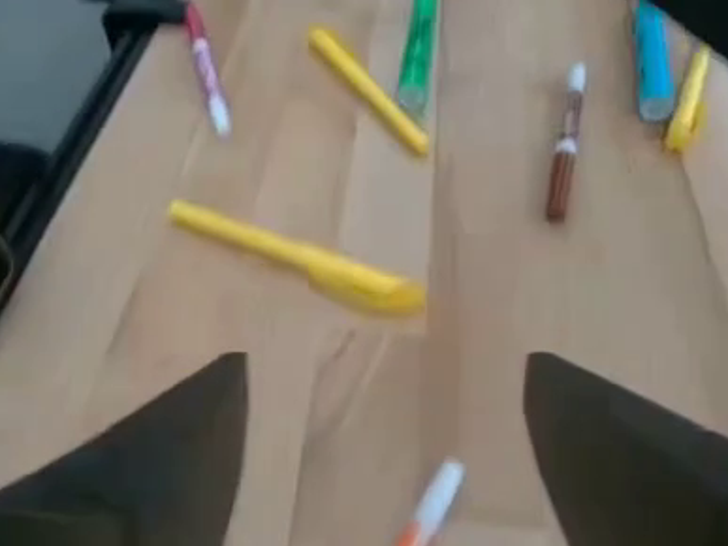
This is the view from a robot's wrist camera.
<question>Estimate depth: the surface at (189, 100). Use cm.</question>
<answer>37.2 cm</answer>
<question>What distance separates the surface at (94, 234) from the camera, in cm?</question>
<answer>30.5 cm</answer>
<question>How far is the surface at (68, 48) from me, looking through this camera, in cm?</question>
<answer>41.0 cm</answer>
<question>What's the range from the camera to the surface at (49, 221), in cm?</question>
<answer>30.9 cm</answer>
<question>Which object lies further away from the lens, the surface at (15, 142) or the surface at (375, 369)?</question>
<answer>the surface at (15, 142)</answer>
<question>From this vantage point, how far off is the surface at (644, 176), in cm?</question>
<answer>34.2 cm</answer>
